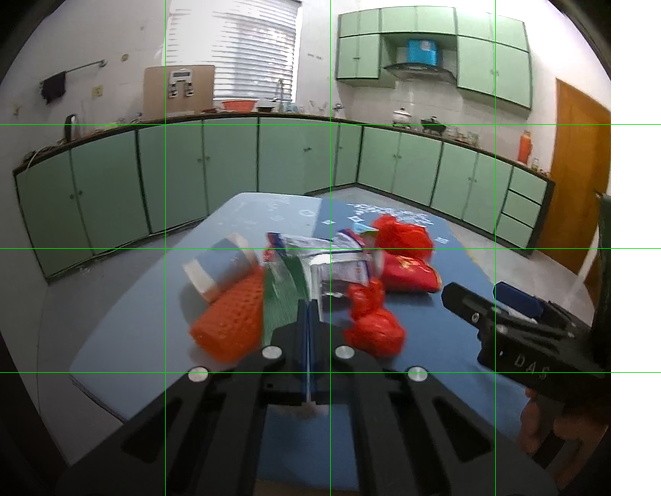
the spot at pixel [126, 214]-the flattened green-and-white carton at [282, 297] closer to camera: flattened green-and-white carton at [282, 297]
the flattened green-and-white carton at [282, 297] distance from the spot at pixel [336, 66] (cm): 325.9
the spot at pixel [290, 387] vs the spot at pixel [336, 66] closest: spot at pixel [290, 387]
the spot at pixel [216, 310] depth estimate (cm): 19.3
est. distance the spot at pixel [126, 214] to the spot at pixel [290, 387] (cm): 155.6
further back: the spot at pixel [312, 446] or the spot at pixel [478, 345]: spot at pixel [478, 345]
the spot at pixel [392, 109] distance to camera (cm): 247.2
